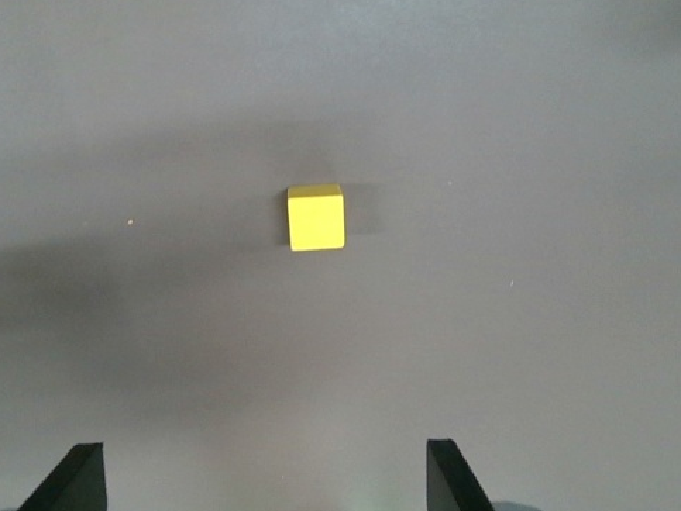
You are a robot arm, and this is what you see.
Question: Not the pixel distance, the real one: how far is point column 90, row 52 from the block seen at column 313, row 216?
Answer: About 24.6cm.

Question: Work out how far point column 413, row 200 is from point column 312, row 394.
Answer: About 24.4cm.

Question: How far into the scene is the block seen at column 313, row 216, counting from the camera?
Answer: About 48.9cm.

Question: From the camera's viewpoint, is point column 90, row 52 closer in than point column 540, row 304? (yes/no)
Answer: Yes.

